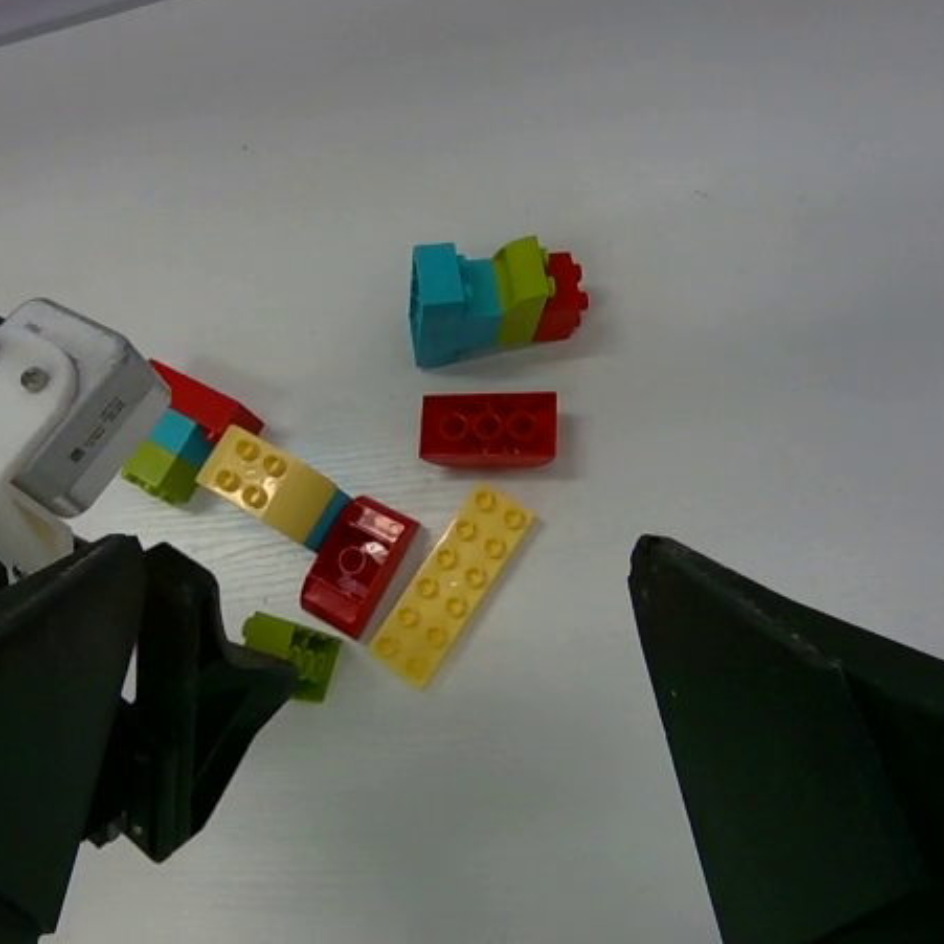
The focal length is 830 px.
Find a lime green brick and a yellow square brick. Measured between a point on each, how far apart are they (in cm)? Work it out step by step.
Lime green brick: at (526, 285), depth ≈ 36.8 cm
Yellow square brick: at (260, 478), depth ≈ 36.3 cm
Offset across the image ≈ 14.6 cm
Depth offset = 36.8 - 36.3 = 0.5 cm
Distance = √(offset across the image² + depth offset²) = √(14.6² + 0.5²) = 14.6 cm
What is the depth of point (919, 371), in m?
0.360
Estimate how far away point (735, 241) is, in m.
0.401
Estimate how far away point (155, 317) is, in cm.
47.9
